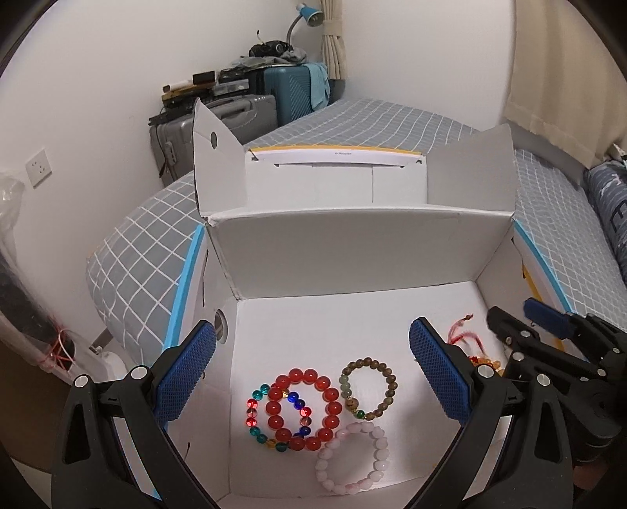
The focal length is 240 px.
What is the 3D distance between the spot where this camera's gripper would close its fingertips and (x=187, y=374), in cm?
7.3

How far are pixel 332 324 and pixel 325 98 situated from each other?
1148mm

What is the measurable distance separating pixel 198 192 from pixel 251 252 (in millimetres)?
74

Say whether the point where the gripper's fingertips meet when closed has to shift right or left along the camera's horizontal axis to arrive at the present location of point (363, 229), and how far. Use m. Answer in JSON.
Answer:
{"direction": "right", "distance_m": 0.046}

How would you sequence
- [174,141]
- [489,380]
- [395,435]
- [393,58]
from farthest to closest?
[393,58] → [174,141] → [395,435] → [489,380]

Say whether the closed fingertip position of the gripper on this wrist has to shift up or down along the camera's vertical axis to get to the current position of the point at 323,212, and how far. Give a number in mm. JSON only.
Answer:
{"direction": "up", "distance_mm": 72}

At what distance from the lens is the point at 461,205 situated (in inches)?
12.64

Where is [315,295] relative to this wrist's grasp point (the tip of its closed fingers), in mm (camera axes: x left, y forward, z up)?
(-5, 148, -10)

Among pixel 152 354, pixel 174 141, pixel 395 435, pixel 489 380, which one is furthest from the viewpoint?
pixel 174 141

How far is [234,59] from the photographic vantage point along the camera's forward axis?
753 millimetres

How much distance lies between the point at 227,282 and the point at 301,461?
0.194m

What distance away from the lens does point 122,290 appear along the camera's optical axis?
27.8 centimetres

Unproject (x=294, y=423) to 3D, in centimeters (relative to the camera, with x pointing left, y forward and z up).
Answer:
(1.6, 18.0, -15.0)

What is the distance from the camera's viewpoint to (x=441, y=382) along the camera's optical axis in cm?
7.4

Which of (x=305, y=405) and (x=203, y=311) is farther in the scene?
(x=305, y=405)

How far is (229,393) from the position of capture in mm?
198

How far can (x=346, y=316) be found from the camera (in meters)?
0.261

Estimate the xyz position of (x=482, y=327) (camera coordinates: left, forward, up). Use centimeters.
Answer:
(-21.7, 24.1, -8.9)

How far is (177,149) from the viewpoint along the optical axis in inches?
23.33

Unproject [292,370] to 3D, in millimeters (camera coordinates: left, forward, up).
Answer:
(17, 204, -105)

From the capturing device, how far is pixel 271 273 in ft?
0.802

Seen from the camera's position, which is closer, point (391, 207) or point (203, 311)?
point (203, 311)

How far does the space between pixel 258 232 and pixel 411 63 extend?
1.223 metres

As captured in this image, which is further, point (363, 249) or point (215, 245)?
point (363, 249)

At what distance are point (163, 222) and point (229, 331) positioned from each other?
266 millimetres

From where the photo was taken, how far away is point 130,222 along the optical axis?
374 mm

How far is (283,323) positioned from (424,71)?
1.252 metres
